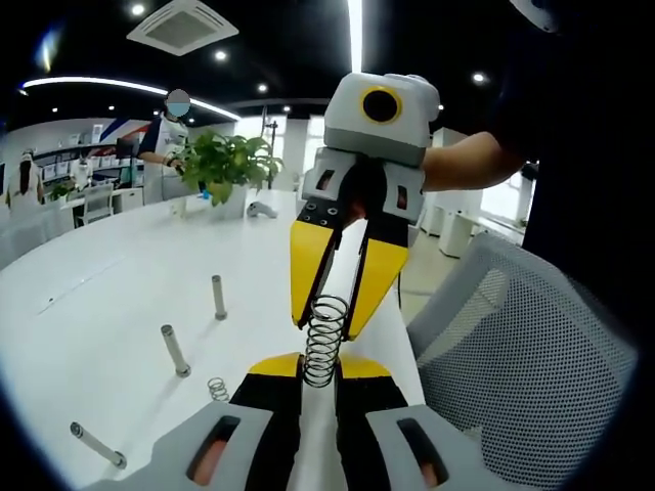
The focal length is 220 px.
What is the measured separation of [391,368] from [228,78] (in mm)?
4784

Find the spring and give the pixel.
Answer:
(325, 339)

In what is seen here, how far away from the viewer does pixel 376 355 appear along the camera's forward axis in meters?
0.218

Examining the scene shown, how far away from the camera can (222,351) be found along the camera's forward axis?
19.5cm

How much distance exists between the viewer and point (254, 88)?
3.349 m

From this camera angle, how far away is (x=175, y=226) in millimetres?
587

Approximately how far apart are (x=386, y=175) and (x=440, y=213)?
14.494ft

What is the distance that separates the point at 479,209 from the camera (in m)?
3.728

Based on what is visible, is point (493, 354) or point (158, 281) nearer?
point (493, 354)

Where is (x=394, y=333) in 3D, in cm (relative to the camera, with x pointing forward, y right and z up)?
(25.5, 9.1, -10.3)

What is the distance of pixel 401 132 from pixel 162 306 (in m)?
0.338

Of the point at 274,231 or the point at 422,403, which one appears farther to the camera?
the point at 274,231

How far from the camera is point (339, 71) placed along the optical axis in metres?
2.765

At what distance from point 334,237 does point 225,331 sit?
0.636 ft

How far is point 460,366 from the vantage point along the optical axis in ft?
0.611

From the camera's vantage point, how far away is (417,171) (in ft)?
0.474

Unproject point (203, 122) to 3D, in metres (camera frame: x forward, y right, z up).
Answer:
(4.213, -3.129, 3.402)

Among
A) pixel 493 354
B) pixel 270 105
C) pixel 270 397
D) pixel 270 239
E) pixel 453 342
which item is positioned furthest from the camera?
pixel 270 105
